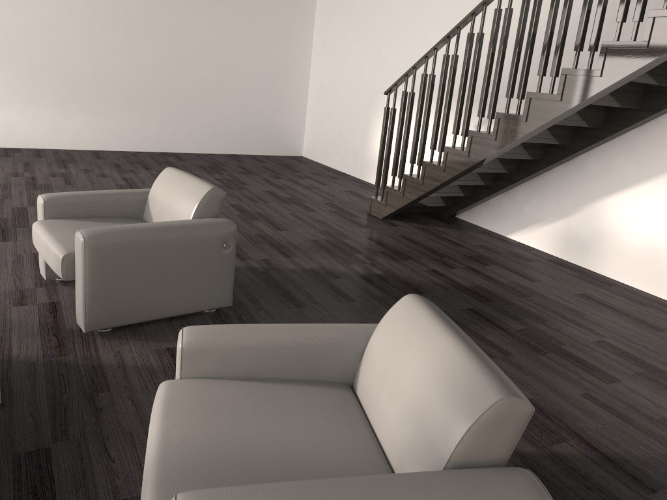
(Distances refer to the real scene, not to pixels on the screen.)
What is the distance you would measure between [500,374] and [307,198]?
17.2ft

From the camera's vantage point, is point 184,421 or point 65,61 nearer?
point 184,421

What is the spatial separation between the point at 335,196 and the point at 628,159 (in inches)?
127

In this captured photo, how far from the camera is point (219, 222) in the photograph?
3.18 m

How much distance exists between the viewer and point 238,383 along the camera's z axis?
183cm

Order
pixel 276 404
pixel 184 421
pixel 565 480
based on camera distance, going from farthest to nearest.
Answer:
pixel 565 480, pixel 276 404, pixel 184 421

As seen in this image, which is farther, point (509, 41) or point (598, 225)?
point (509, 41)

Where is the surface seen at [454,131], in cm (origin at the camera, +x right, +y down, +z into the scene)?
(104, -82, 494)

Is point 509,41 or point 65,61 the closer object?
point 509,41

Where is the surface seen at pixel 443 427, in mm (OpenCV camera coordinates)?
(268, 485, 1402)

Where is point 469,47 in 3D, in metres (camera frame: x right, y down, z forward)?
(1.13, -1.49, 4.77)

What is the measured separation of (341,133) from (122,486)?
7151 mm

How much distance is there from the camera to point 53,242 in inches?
117

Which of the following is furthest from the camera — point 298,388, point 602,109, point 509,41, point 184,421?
point 509,41

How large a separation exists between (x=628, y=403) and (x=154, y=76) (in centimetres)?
751

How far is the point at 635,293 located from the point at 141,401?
3758 millimetres

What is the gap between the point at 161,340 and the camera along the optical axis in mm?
2921

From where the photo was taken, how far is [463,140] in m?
4.87

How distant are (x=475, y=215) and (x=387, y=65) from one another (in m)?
2.53

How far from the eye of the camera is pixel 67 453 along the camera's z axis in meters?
2.04

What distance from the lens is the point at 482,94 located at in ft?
15.2

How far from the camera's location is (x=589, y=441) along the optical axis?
2.45 meters

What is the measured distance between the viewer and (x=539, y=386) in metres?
2.87
